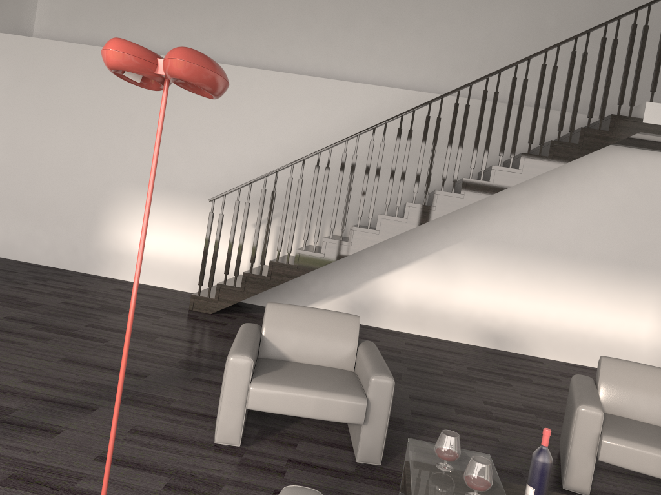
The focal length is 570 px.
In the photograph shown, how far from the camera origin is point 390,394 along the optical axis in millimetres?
3176

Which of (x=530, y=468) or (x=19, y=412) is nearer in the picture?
(x=530, y=468)

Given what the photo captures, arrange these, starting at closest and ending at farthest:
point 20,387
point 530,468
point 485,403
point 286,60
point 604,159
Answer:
1. point 530,468
2. point 20,387
3. point 485,403
4. point 604,159
5. point 286,60

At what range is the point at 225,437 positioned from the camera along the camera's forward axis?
10.3 feet

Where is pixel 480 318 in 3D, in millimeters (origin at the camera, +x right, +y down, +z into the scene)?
(1855, 1147, 7069)

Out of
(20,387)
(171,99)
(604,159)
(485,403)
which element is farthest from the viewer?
(171,99)

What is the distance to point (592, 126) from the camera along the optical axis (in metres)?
6.45

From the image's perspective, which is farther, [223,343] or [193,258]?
[193,258]

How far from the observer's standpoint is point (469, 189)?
240 inches

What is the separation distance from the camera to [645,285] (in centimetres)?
685

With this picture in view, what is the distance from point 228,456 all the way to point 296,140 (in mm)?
4808

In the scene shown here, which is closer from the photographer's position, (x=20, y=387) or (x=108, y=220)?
(x=20, y=387)

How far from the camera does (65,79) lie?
762cm

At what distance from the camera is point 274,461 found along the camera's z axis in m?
3.10

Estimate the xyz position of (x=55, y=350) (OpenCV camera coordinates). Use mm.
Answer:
(-2077, 949, 4316)

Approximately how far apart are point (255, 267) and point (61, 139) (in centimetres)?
314

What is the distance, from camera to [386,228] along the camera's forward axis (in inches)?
244

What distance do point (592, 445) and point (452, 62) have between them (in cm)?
598

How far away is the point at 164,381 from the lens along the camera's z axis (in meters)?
4.04

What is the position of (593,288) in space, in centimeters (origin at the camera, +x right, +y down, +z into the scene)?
(318, 76, 691)

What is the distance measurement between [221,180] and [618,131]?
466cm

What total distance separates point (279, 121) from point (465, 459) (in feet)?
17.7

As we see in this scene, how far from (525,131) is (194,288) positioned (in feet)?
15.1
